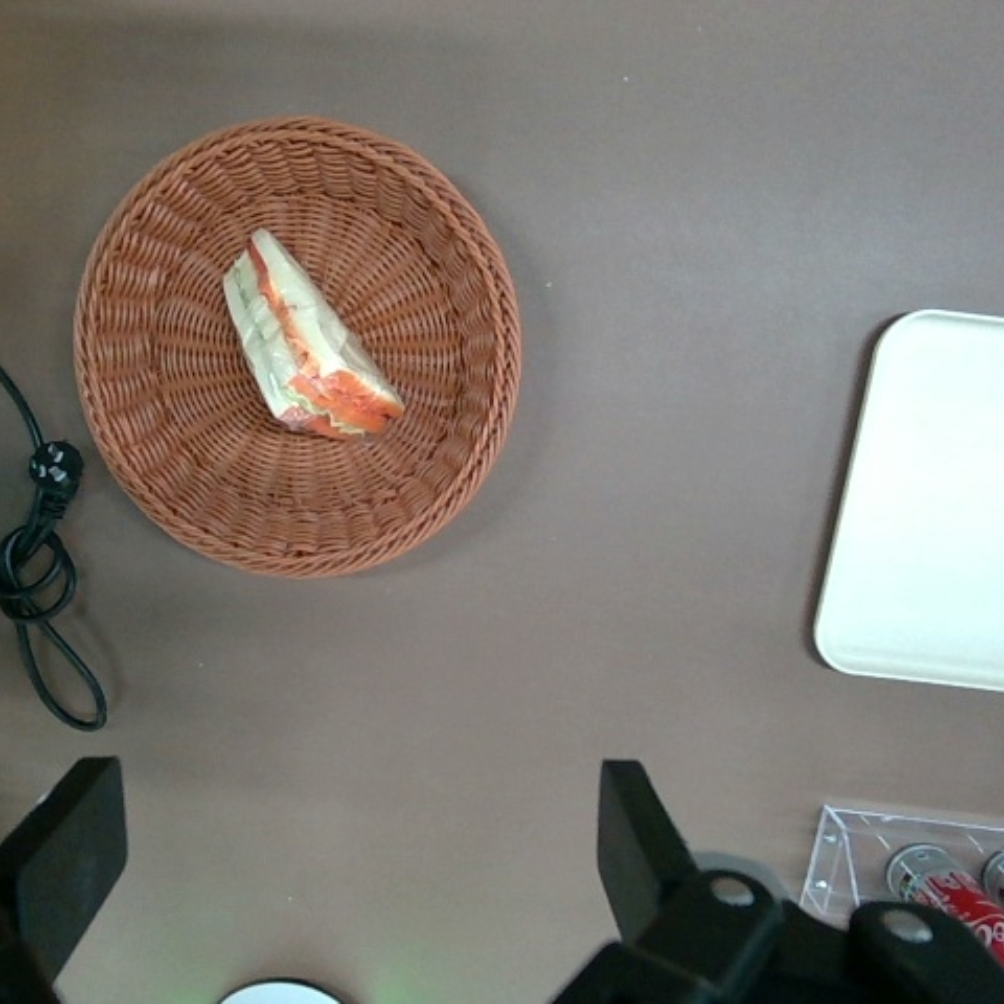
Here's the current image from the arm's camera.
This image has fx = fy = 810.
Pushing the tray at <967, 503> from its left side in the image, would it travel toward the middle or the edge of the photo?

The edge.

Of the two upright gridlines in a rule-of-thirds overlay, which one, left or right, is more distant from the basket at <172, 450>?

Right.

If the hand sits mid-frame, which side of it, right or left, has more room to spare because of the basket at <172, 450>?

Right.

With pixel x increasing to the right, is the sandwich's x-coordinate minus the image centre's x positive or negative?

Negative.

